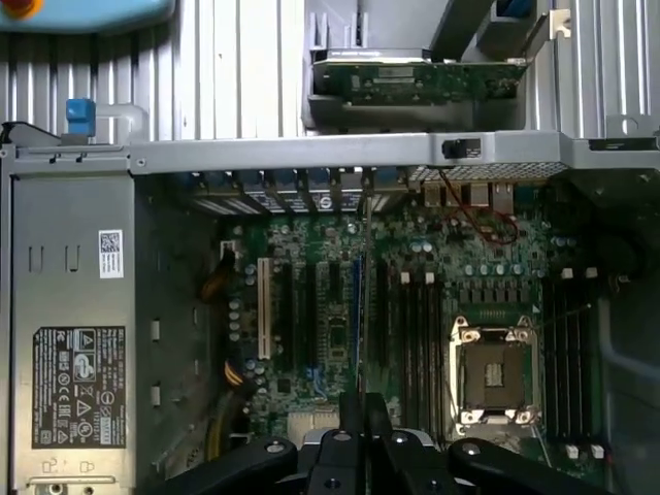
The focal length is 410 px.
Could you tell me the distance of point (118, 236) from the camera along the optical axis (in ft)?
0.70

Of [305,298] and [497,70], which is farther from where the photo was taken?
[305,298]

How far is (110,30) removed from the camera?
361 millimetres

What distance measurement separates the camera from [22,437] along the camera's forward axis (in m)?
0.21

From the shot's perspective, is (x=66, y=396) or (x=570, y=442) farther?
(x=570, y=442)

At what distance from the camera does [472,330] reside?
0.35 metres

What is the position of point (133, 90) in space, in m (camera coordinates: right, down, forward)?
(-0.190, -0.157, 0.390)

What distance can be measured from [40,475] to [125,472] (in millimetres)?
44

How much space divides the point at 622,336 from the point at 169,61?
0.47 m

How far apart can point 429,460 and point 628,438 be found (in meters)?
0.33

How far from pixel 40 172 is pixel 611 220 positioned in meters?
0.40

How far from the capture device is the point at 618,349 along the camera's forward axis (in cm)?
33.1

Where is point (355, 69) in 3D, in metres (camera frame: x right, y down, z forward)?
(0.020, -0.140, 0.308)

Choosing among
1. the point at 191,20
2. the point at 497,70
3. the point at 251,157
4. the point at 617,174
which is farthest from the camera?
the point at 191,20

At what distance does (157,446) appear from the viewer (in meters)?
0.24

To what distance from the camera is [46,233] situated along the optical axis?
0.21 m

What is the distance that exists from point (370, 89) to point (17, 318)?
0.29m

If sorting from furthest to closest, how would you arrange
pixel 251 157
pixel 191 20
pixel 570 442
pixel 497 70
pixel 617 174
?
pixel 191 20 → pixel 570 442 → pixel 497 70 → pixel 617 174 → pixel 251 157

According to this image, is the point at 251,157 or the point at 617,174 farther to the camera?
the point at 617,174

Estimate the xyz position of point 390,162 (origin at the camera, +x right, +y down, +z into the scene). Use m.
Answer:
(0.031, -0.046, 0.207)

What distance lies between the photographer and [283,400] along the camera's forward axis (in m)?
0.36

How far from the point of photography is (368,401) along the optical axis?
5.48 inches

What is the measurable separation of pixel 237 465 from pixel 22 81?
461mm
